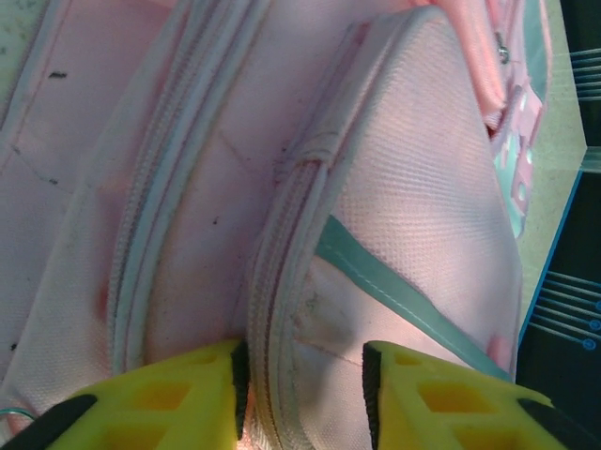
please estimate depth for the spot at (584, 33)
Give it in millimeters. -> 528mm
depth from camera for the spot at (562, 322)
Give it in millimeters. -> 680mm
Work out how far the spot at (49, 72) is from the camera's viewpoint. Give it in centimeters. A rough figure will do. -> 14cm
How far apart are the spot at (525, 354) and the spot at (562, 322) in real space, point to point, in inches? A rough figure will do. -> 4in
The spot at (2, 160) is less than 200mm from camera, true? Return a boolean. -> True
